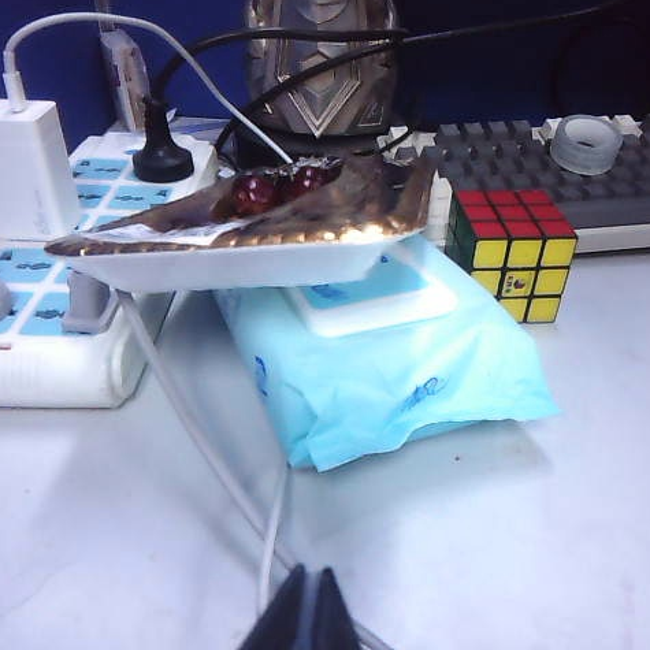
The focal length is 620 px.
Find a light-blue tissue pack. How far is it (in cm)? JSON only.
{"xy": [348, 397], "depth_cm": 24.5}
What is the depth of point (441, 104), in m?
0.60
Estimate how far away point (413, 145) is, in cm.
47.8
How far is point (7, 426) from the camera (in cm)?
28.0
